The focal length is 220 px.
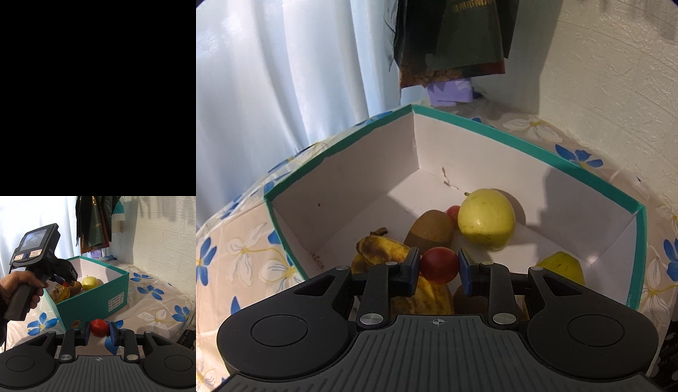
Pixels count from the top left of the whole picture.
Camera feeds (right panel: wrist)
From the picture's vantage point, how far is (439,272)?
140 mm

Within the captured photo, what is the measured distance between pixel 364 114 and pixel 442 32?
30.4 cm

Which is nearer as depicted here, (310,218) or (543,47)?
(310,218)

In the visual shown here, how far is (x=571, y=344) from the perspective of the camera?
0.139 ft

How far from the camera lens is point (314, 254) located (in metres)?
0.245

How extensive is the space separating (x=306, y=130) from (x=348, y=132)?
0.403ft

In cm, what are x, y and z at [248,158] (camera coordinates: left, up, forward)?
(40.3, 8.6, 35.0)

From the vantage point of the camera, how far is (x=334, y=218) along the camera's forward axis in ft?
0.838

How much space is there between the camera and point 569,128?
0.395 meters

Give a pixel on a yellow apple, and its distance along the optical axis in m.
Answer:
(486, 219), 0.212 m

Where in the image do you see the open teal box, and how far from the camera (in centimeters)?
[526, 145], 20.1 centimeters

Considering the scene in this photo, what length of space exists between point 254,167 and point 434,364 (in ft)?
1.734

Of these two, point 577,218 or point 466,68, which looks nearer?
point 577,218

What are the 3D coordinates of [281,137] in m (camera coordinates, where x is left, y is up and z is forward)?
(0.334, 0.132, 0.385)

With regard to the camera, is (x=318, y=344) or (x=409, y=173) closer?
(x=318, y=344)

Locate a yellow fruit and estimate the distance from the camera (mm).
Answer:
(562, 267), 164 mm

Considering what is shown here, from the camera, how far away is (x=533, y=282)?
84mm

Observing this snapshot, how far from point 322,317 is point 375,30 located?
0.497 metres

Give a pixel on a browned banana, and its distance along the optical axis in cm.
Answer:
[389, 254], 18.0 cm

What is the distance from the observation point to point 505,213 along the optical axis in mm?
214

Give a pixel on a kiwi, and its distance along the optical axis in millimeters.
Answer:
(429, 231), 224 millimeters

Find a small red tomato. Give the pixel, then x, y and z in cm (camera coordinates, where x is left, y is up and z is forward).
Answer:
[439,265], at (-0.1, -4.2, 14.0)

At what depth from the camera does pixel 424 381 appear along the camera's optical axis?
0.121 ft
